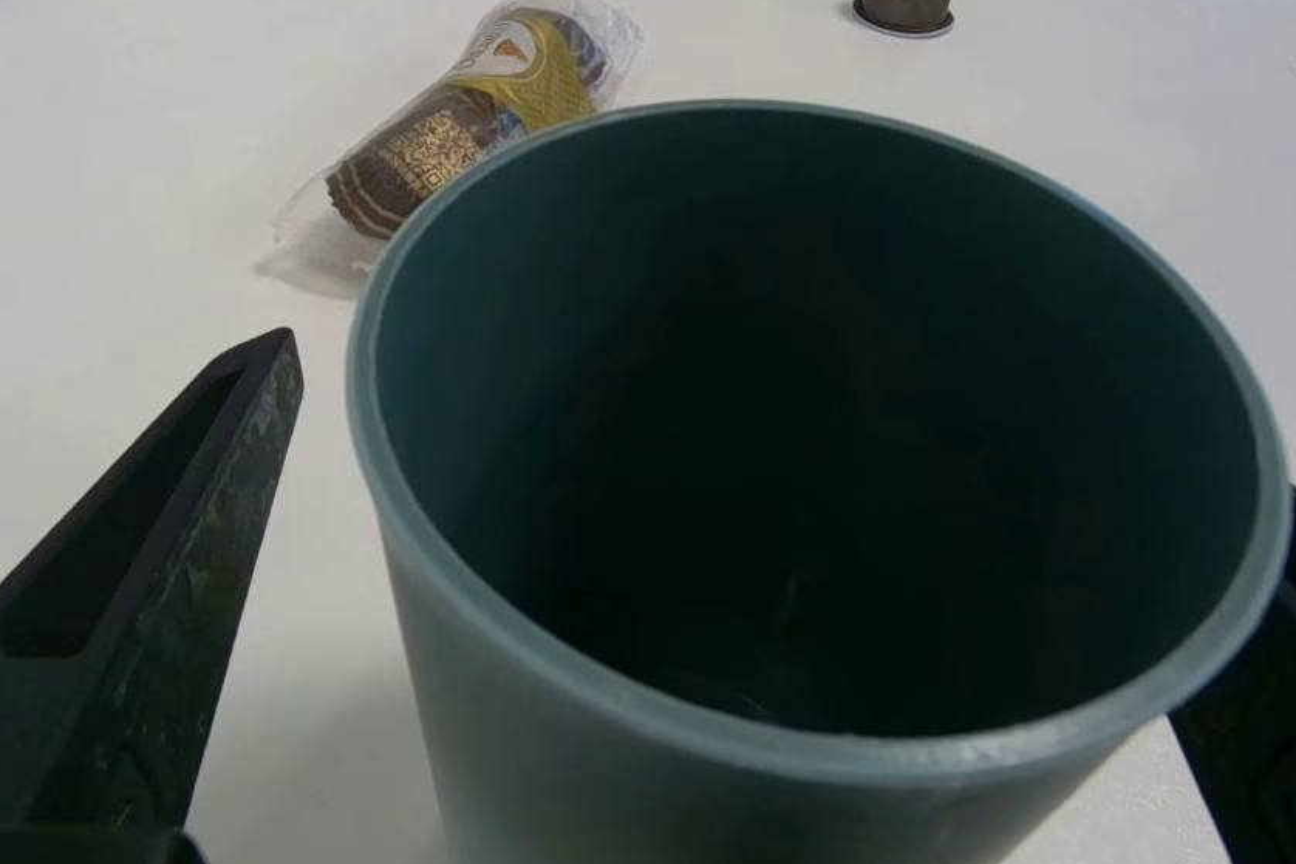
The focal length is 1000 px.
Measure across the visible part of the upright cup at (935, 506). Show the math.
Physical size ≈ 6.1 cm
Edge pixels: (375, 506), (1290, 506)
Apparent size = 1290 − 375 = 915 px
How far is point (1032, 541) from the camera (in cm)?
9.7
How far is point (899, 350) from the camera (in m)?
0.106
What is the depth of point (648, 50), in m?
0.327
